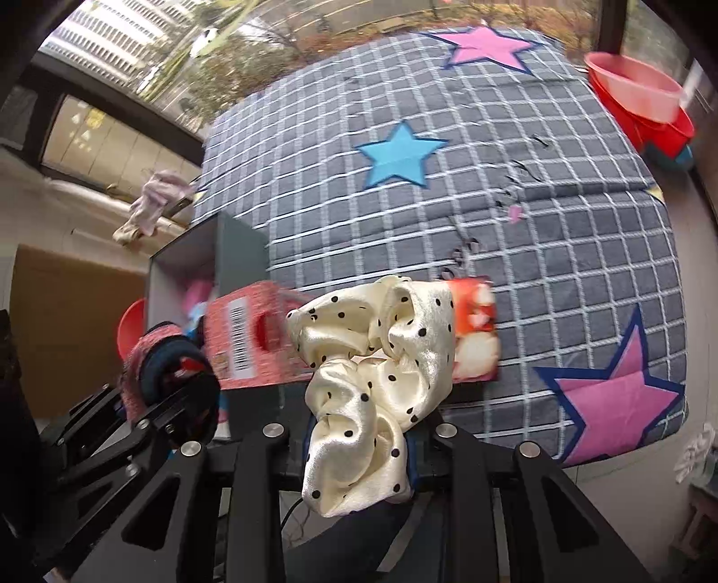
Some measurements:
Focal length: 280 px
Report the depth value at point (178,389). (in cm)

10.6

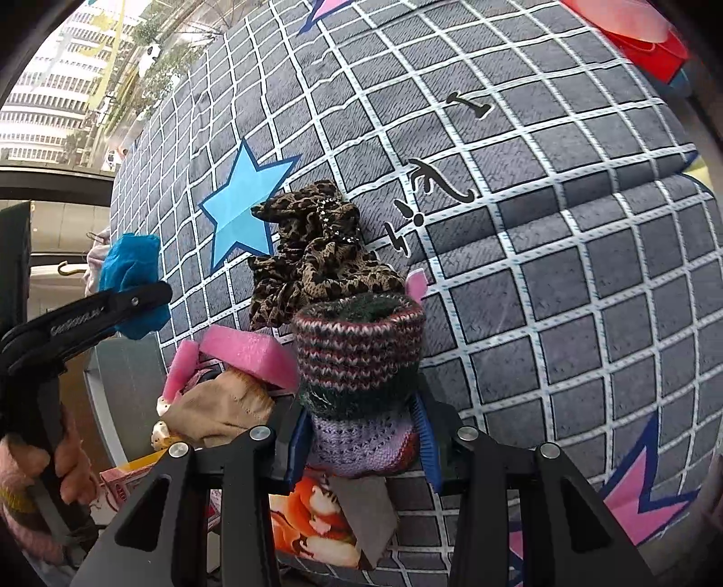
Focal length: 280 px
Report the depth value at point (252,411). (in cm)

17.6

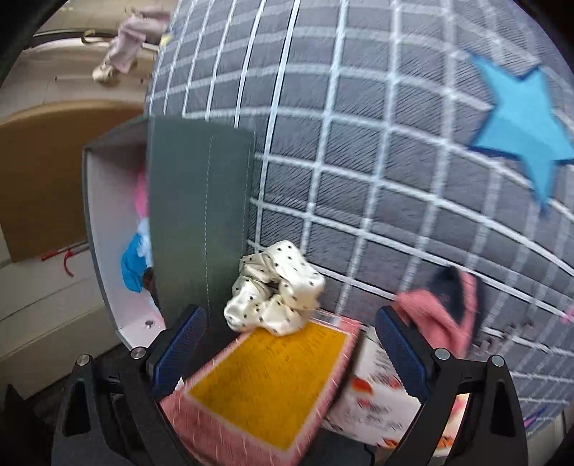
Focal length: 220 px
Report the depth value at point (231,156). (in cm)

15.1

